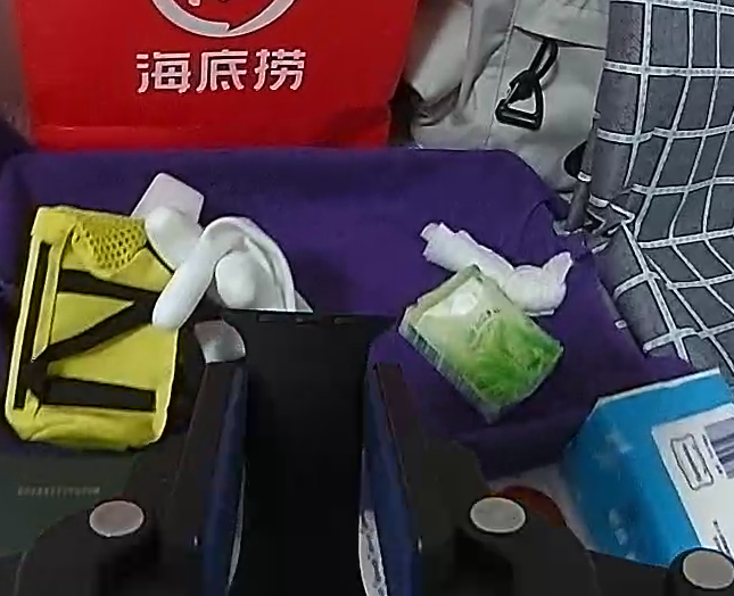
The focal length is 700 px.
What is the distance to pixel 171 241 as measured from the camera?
0.278 m

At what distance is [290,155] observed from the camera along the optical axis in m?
0.418

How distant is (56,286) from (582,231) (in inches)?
13.10

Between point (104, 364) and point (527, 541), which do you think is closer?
point (527, 541)

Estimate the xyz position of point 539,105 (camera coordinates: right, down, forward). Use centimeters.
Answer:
(11.7, -12.5, 44.4)

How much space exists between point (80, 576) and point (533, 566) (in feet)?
0.165

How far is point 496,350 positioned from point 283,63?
0.645 ft

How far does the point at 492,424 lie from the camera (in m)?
0.352

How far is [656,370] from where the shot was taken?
0.367m

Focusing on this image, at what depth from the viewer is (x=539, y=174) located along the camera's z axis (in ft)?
1.555

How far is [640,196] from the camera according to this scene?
1.450 feet

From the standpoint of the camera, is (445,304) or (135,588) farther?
(445,304)

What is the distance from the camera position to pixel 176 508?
84 millimetres

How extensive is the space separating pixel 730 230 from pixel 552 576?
51.3 centimetres

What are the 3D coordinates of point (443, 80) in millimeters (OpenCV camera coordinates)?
(52, -142, 444)

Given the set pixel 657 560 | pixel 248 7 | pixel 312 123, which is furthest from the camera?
pixel 312 123

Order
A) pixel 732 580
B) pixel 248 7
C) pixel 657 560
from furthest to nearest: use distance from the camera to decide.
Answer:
1. pixel 248 7
2. pixel 657 560
3. pixel 732 580

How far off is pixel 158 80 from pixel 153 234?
0.132m

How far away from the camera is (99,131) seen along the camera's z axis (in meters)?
0.380

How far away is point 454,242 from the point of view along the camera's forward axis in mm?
408

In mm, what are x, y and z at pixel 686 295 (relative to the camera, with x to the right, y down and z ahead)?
(212, 3, 431)

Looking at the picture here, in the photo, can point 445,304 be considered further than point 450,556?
Yes

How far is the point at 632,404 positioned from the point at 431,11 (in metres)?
0.285
